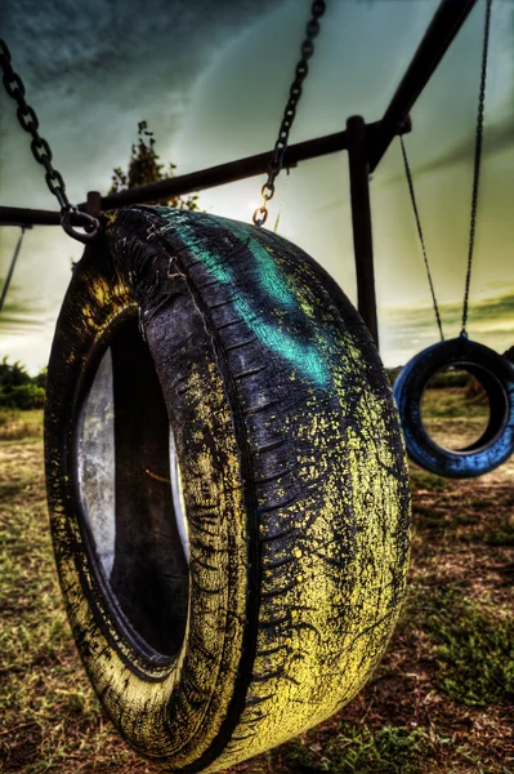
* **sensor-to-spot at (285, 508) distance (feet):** 4.8
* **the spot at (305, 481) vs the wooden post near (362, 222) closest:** spot at (305, 481)
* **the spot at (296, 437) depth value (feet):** 4.9
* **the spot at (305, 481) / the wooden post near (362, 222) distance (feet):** 6.9
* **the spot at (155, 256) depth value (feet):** 5.6
